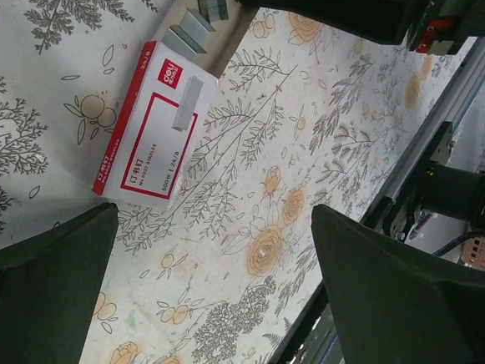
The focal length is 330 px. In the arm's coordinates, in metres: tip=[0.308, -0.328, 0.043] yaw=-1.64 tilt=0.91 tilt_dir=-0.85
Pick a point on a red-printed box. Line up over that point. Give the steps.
Red-printed box: pixel (154, 139)
Where the gripper would land: (171, 190)
Offset right in the picture ≈ -0.017 m
Offset up in the picture ≈ 0.033 m
Picture right, in the arm's axes = (cos(yaw), sin(yaw)) = (cos(-1.64), sin(-1.64)) = (-0.069, -0.998)
Picture up, in the arm's axes = (-sin(yaw), cos(yaw)) = (0.998, -0.069)
Move = offset right × picture right + offset up × picture up = -0.017 × (-0.069, -0.998) + 0.033 × (0.998, -0.069) = (0.034, 0.015) m
Target = tip + move = (0.308, -0.328) + (0.034, 0.015) = (0.342, -0.313) m
Distance to move = √(0.034² + 0.015²) = 0.037 m
Lined up before the move (within 0.02 m)? 0.037 ≥ 0.02, so no
